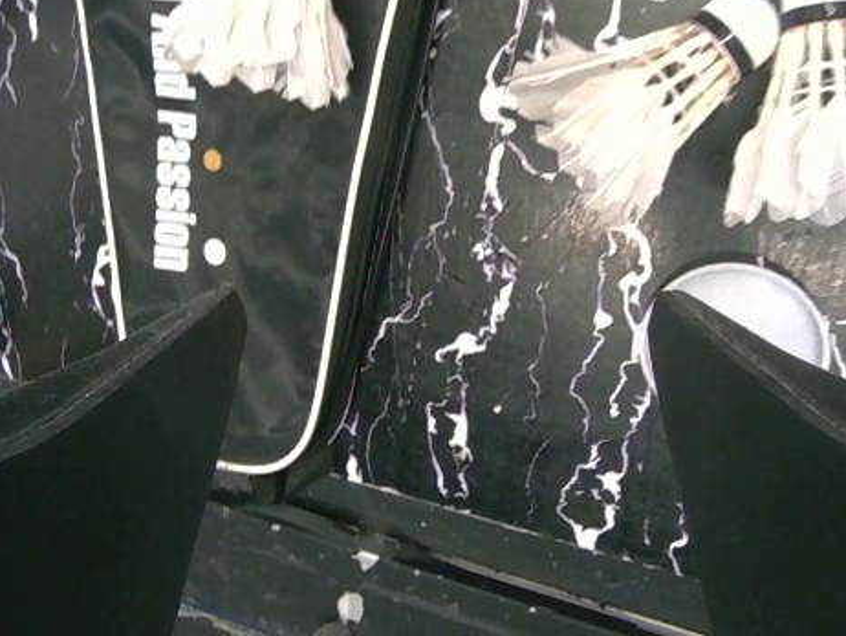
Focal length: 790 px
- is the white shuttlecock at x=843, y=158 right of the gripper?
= yes
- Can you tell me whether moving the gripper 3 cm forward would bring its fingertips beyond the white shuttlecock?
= no
